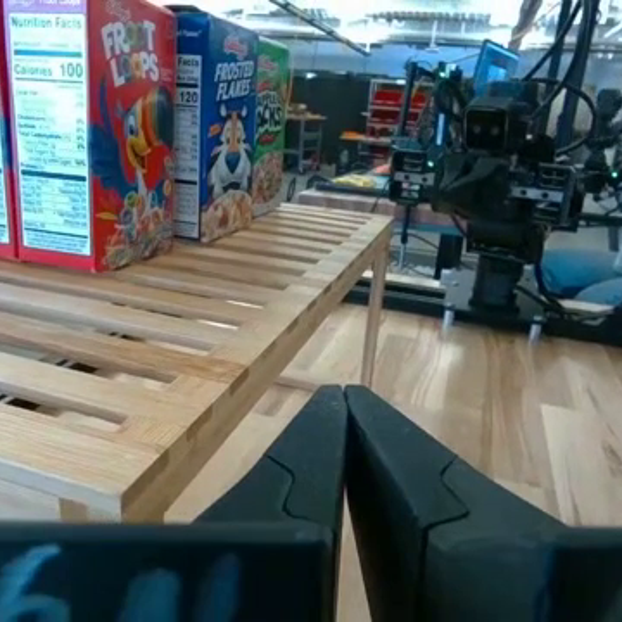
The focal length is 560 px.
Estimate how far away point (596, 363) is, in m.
0.64
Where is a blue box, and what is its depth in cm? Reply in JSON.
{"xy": [215, 80], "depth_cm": 30.1}
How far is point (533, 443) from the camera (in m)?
0.47
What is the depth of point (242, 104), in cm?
33.7
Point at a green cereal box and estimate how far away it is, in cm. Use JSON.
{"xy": [272, 66], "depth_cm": 39.5}
